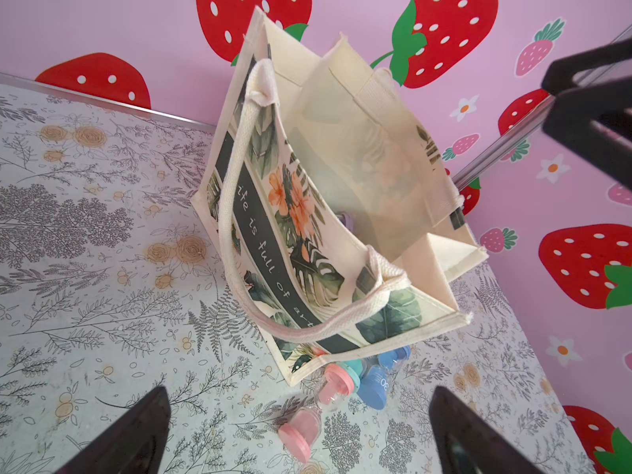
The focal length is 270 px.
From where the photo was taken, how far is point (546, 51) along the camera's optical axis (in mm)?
576

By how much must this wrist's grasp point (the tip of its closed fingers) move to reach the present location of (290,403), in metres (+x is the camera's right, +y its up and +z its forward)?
(-0.029, -0.145, 0.237)

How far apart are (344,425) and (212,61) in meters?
0.553

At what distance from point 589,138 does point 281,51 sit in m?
0.217

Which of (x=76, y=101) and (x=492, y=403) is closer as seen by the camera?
(x=76, y=101)

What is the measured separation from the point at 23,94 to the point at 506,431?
90.9cm

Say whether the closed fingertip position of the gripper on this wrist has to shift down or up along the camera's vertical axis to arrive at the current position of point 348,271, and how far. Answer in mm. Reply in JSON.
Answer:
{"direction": "up", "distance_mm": 30}

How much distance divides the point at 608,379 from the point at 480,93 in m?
0.620

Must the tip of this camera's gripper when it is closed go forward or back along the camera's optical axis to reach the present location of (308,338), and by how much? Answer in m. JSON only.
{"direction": "forward", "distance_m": 0.121}

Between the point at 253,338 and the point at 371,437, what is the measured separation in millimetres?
202

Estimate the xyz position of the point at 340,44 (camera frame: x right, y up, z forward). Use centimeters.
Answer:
(2.4, 18.2, 27.7)

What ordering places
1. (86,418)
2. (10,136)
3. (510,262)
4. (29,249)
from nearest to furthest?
(86,418), (29,249), (10,136), (510,262)

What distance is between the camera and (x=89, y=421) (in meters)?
0.241

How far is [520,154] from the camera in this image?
2.417 feet

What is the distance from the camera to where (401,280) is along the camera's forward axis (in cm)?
16.9

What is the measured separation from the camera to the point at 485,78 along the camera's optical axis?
59.2 cm

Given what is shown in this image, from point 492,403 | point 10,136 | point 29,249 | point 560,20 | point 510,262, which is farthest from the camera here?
point 510,262

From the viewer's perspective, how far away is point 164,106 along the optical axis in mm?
472

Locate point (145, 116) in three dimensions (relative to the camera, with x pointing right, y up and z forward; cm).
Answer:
(-29.2, 19.2, 44.6)

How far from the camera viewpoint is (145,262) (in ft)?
1.094

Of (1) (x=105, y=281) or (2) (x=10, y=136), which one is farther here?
(2) (x=10, y=136)

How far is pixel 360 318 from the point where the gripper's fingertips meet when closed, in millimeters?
97

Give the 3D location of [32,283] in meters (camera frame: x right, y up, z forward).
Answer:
(-0.309, -0.047, 0.273)

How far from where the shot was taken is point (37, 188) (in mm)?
319

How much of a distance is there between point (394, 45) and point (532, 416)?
0.686m

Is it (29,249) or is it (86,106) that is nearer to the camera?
(29,249)

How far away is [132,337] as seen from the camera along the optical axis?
0.290 m
